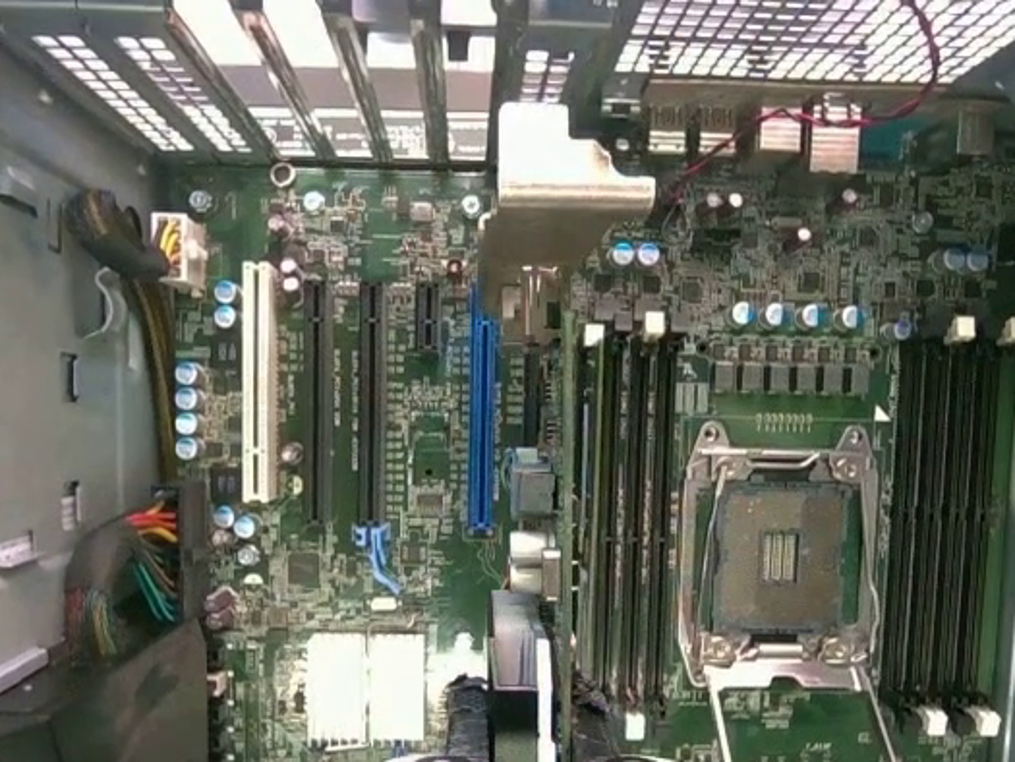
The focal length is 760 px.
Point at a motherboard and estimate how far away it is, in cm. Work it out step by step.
Location: (745, 414)
Opposite edges: (209, 490), (1002, 490)
Size in the image = 1002 − 209 = 793 px
Physical size ≈ 30.4 cm
Distance = focal length × physical size / size in the image = 760 × 30.4 / 793 = 29.1 cm
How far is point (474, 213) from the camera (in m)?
0.282
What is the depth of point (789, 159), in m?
0.264
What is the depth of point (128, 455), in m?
0.263
